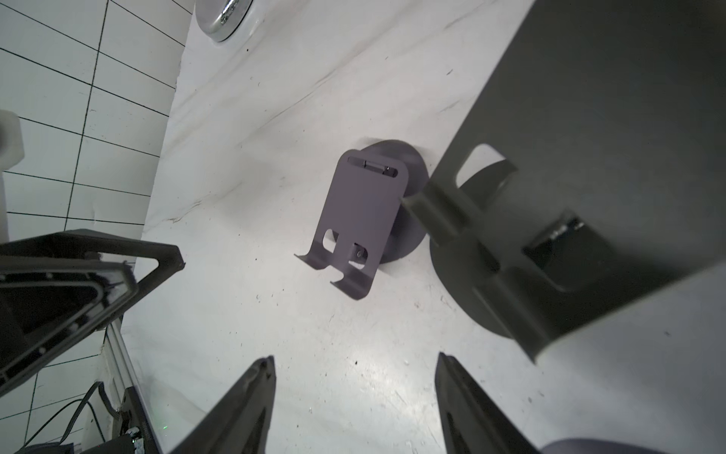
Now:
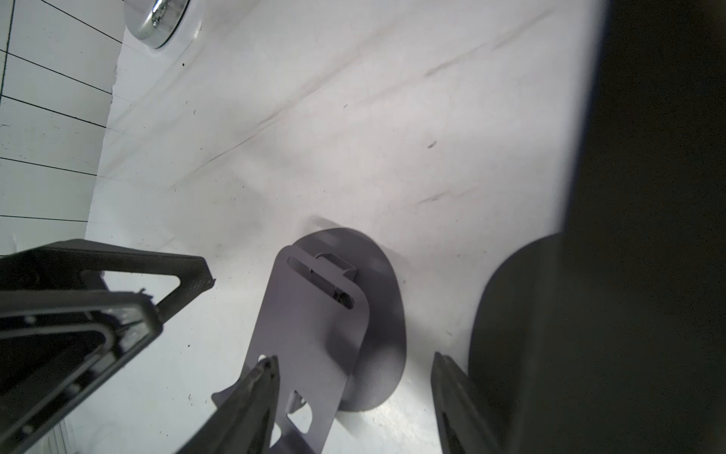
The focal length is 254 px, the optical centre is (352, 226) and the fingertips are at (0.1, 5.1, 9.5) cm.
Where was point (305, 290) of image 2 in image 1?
[362, 175]
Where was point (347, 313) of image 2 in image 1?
[393, 180]
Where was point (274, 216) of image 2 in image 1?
[331, 146]
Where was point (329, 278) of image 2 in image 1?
[378, 163]
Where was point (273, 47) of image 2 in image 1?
[326, 27]
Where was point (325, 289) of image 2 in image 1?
[376, 170]
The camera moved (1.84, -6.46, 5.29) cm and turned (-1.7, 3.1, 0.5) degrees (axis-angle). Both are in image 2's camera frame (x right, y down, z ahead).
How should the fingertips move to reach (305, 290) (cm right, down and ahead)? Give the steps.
In image 1: (362, 175)
Lens distortion: small
Corrected for the turn = (362, 175) rotated by (1.7, -3.1, -0.5) degrees = (348, 167)
Shift in y = 167 - 290 = -123 px
Pixels from centre = 167 - 226 = -59 px
Depth = (focal length · move down - pixels from centre · move ahead) / shift = (254 · (-6.46) - (-59) · 5.29) / (-123) = (-1640.84 - (-312.11)) / (-123) = -1328.73 / (-123) = 10.8 cm
Right of the camera ≈ -2.0 cm
Down from the camera ≈ 2.5 cm
Offset = (right, down, depth) - fingertips = (-2.0, 2.5, 10.8) - (0.1, 5.1, 9.5) = (-2.1, -2.6, 1.3) cm
Is that point where the fingertips would close? no
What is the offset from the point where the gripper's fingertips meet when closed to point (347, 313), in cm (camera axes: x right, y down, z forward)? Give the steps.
In image 1: (393, 180)
Lens distortion: small, but non-square pixels can throw off triangulation
Estimated depth ≈ 10.4 cm
Right of the camera ≈ -0.2 cm
Down from the camera ≈ 3.3 cm
Offset = (right, down, depth) - fingertips = (-0.2, 3.3, 10.4) - (0.1, 5.1, 9.5) = (-0.3, -1.8, 0.9) cm
Is that point where the fingertips would close? no
